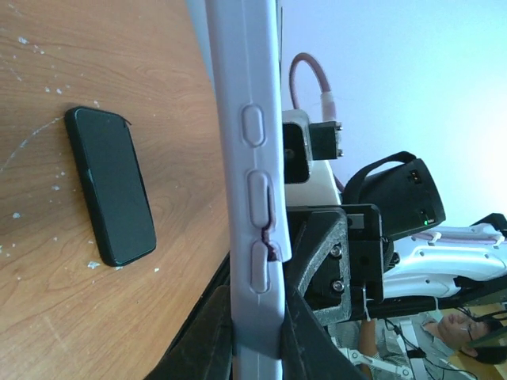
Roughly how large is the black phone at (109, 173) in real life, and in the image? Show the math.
Actual size ≈ 15.1 cm
Endpoints: (92, 108), (133, 261)
Size in the image = √((133 − 92)² + (261 − 108)²) = 158 px
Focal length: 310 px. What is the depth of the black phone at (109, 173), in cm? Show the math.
Depth = focal length × actual size ÷ size in the image = 310 × 15.1 ÷ 158 = 29.6 cm
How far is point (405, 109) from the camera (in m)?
0.683
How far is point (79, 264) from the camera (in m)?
0.251
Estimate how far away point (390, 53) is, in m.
0.665
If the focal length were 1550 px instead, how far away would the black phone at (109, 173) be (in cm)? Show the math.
Depth = focal length × actual size ÷ size in the image = 1550 × 15.1 ÷ 158 = 148.1 cm
